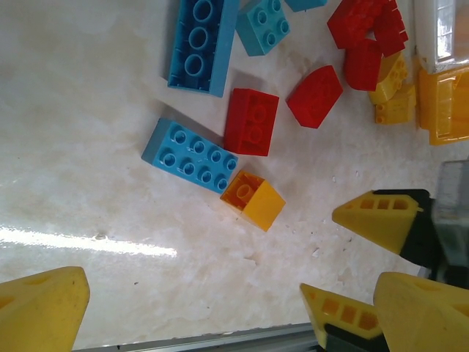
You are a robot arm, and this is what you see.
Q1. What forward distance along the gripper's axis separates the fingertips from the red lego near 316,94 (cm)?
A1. Roughly 19.2 centimeters.

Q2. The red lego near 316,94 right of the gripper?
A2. yep

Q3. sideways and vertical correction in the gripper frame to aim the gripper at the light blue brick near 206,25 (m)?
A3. In the gripper's own frame, pointing the fingers straight at the light blue brick near 206,25 calls for a shift of 0.016 meters left and 0.079 meters up.

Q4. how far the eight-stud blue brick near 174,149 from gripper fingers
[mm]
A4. The fingertips are 116 millimeters from the eight-stud blue brick near 174,149.

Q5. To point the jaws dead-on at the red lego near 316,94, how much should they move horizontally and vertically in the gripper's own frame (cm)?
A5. In the gripper frame, pointing the fingers straight at the red lego near 316,94 calls for a shift of 7.5 centimeters right and 2.7 centimeters up.

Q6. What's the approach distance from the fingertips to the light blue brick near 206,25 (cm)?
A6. Estimated 13.1 centimeters.

